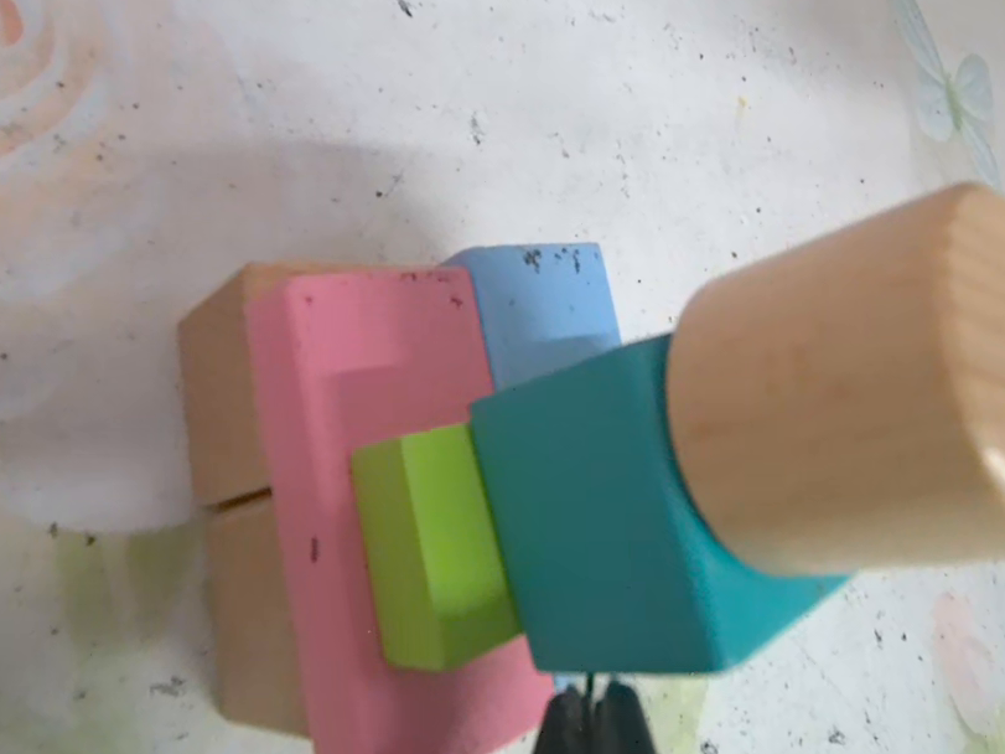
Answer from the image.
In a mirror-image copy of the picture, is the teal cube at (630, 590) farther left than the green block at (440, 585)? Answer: yes
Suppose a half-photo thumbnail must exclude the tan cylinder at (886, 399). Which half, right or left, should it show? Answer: left
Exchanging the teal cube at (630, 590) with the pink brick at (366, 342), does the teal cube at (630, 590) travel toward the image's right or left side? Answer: left
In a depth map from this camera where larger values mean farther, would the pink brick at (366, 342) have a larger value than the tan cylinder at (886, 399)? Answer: yes
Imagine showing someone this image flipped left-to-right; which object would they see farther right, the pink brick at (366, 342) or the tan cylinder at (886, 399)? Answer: the pink brick
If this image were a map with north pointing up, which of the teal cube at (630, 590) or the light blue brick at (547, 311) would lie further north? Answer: the light blue brick
